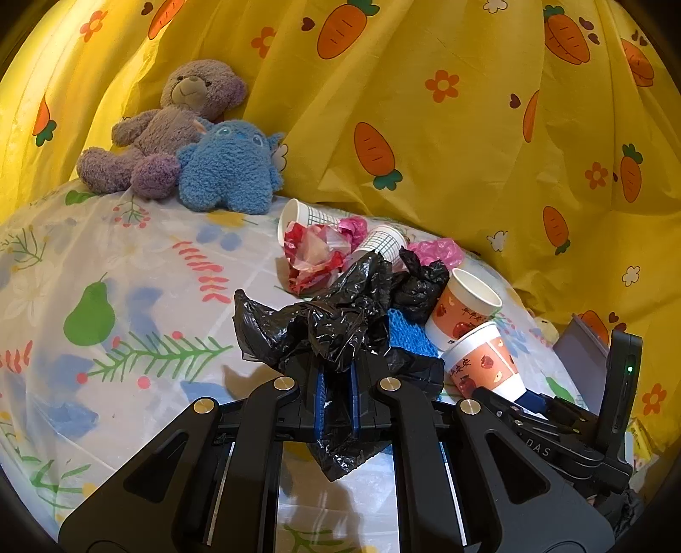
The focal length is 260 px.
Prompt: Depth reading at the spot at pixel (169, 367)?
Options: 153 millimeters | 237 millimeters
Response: 153 millimeters

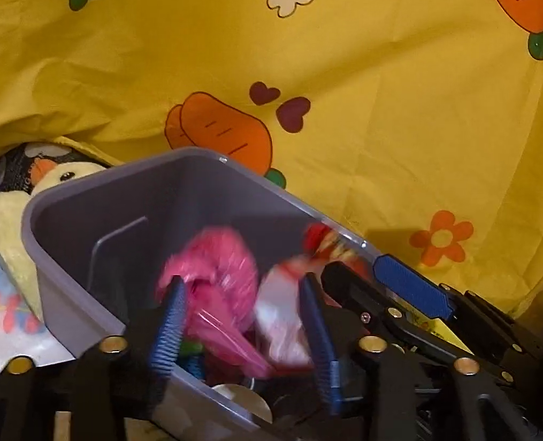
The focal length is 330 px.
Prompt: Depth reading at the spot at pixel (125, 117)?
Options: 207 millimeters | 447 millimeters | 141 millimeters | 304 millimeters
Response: 447 millimeters

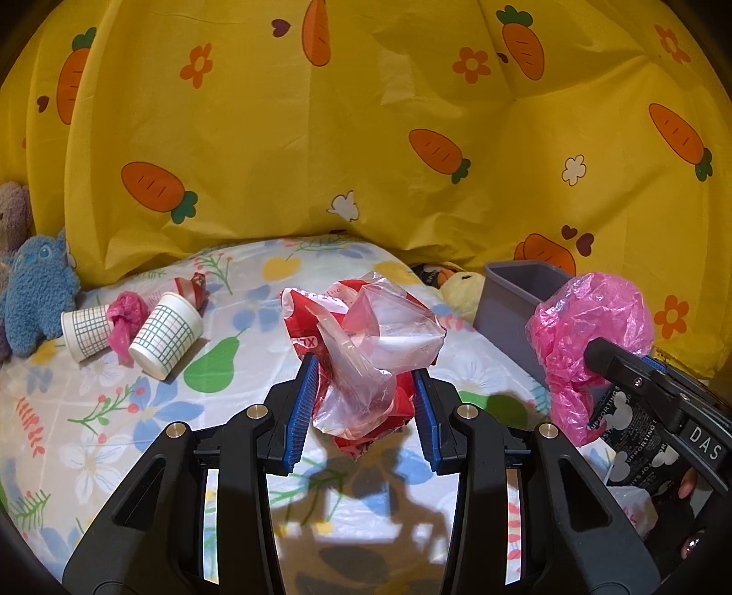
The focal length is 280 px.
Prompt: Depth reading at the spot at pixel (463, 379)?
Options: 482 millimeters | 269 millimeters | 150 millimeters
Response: 269 millimeters

